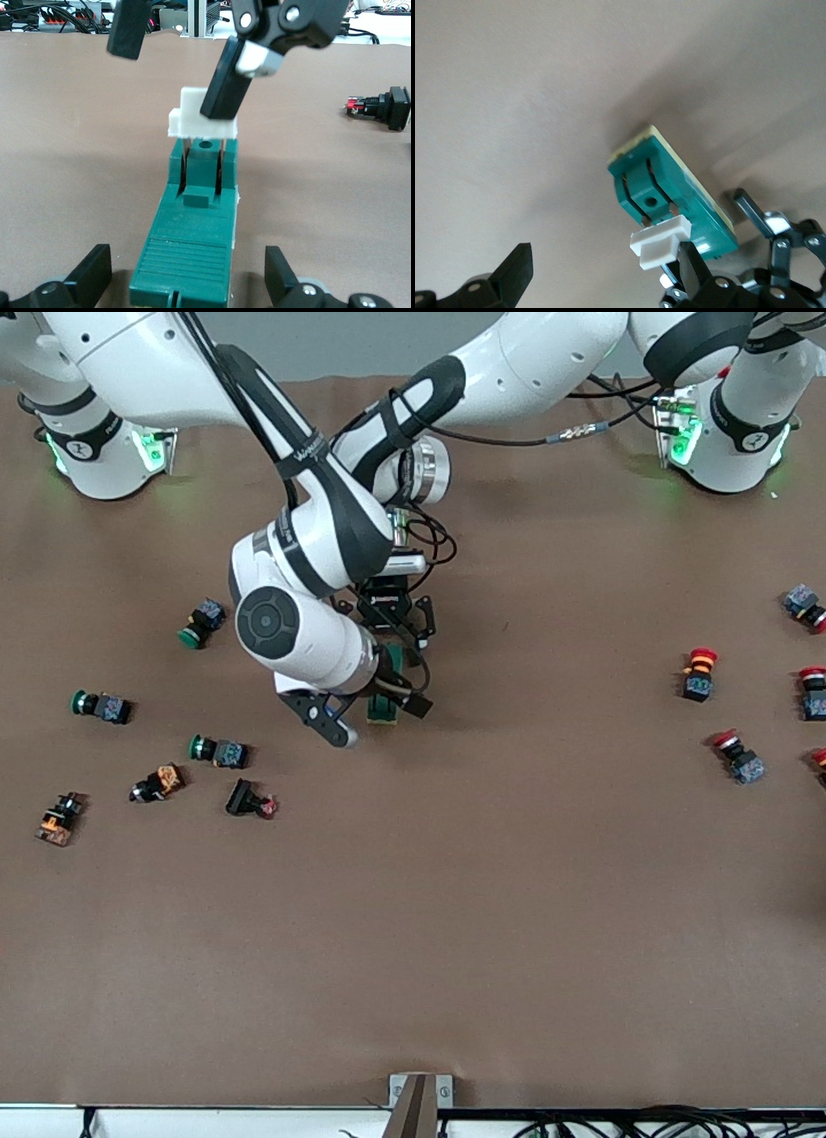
[request] Quick one: how much further out is the surface at [101, 103] than the load switch at [193, 233], in centimeters?
[reply] 20.2 cm
[request] Identify the one closer to the camera: the surface at [400, 215] or the surface at [43, 154].
[reply] The surface at [400, 215]
[request] From the camera's point of view, is the surface at [91, 171] more than 10 cm away?
[reply] Yes
[request] Please report the distance between the lens and the surface at [255, 178]. (Unit: centimeters)
[reply] 21.9 cm
